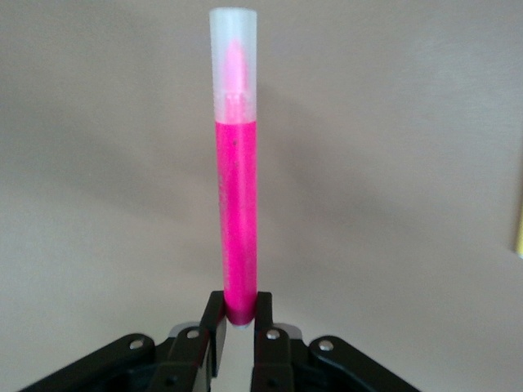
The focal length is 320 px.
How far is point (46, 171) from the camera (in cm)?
23.8
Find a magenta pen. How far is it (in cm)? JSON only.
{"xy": [233, 24], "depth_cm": 9.5}
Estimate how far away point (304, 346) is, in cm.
11.7
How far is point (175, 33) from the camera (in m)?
0.196
